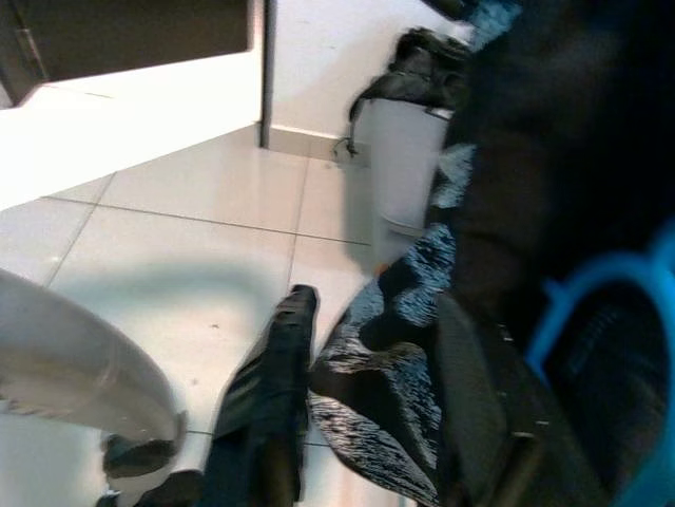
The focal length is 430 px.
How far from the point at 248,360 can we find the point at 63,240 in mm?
1076

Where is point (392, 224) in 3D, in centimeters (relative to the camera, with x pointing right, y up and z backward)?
(10.3, 4.2, -85.4)

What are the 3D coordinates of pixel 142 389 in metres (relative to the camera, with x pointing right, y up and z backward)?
(-0.204, -0.148, -0.426)

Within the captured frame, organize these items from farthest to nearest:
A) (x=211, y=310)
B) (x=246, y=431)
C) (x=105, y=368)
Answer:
1. (x=211, y=310)
2. (x=105, y=368)
3. (x=246, y=431)

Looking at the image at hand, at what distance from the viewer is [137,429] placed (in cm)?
44.7

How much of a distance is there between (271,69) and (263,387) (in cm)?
114.5

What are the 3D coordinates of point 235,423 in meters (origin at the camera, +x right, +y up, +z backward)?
(-0.018, -0.029, -0.069)

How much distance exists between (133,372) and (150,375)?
31mm

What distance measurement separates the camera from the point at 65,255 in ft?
3.084

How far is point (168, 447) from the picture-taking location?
49.3cm

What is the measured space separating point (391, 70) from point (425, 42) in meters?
0.095

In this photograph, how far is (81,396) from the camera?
0.362 metres

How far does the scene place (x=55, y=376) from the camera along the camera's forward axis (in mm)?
328

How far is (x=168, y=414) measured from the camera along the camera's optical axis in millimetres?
476

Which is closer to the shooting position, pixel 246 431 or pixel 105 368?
pixel 246 431

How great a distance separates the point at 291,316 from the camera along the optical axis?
9.5 centimetres

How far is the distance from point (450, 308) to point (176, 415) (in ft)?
1.635

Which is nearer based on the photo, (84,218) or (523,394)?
(523,394)

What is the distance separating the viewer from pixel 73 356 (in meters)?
0.339

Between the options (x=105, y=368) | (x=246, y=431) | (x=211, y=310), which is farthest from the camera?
(x=211, y=310)

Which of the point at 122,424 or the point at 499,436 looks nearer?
the point at 499,436

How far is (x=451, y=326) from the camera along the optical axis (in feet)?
0.309

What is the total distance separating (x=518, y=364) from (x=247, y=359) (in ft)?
0.173
